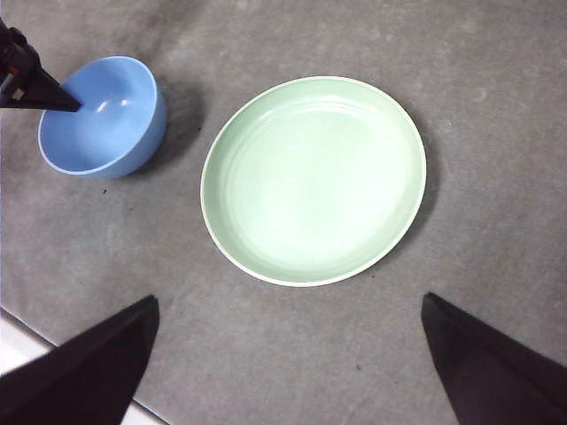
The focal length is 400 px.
breadth of the plate ... 0.201 metres
larger camera distance the bowl or the plate ... The bowl
range the plate at x=315, y=177 to the bowl at x=103, y=115 ... 0.260 metres
